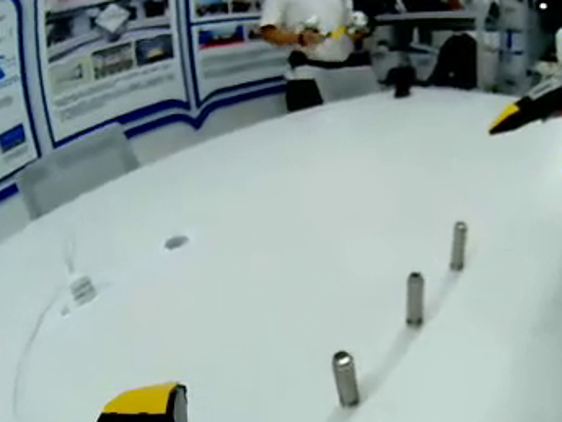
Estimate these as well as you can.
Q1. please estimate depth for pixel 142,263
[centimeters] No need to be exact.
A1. 49 centimeters

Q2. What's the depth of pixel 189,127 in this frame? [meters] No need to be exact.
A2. 2.30 meters

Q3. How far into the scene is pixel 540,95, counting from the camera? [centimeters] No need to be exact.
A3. 29 centimeters

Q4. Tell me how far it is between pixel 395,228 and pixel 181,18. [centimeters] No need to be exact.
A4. 218 centimeters

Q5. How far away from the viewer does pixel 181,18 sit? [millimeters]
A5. 1987 millimeters

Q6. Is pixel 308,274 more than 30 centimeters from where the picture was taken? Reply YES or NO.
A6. YES

